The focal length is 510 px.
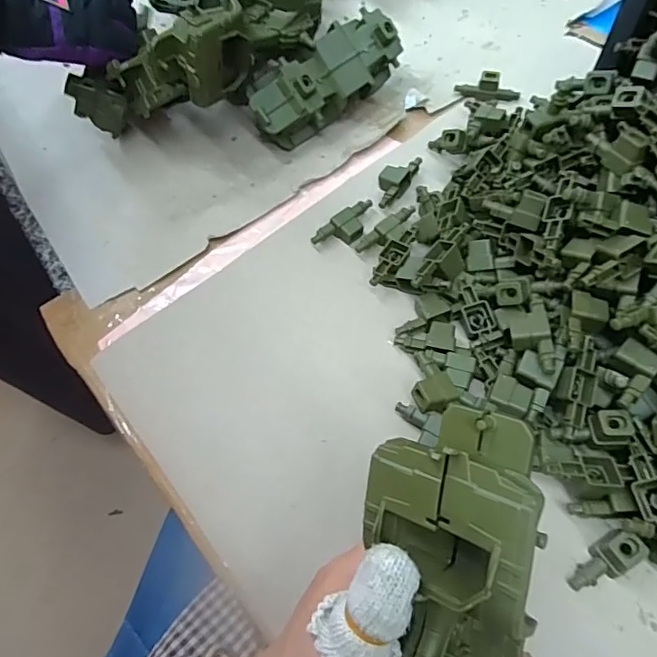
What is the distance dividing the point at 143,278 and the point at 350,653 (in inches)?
13.67

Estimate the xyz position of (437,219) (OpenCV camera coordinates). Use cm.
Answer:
(9.3, -9.4, 43.4)

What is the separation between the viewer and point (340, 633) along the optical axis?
225 millimetres

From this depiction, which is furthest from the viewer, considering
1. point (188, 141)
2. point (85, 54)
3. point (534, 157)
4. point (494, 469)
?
point (188, 141)

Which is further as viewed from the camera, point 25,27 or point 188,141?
point 188,141

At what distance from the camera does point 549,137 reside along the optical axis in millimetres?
393

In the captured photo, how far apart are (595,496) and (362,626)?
0.620 ft

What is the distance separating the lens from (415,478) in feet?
0.75

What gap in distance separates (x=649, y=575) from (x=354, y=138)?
0.44 meters

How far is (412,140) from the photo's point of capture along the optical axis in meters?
0.52

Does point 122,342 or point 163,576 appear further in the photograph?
point 163,576

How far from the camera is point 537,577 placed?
32.0 centimetres

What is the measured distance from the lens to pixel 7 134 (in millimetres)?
596

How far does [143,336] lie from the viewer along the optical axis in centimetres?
43.0

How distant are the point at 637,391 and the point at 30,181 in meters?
0.61

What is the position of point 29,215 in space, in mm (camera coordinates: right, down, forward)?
(-316, -119, 527)

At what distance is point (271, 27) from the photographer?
0.49 meters

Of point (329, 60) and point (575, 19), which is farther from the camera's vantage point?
point (575, 19)

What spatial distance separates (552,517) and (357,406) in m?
0.15

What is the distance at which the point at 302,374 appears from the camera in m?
0.41

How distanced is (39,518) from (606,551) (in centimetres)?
117.6

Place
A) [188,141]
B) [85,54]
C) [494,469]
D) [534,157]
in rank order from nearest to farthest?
[494,469], [534,157], [85,54], [188,141]

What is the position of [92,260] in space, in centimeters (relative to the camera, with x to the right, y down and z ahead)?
(-22.5, -6.5, 47.6)
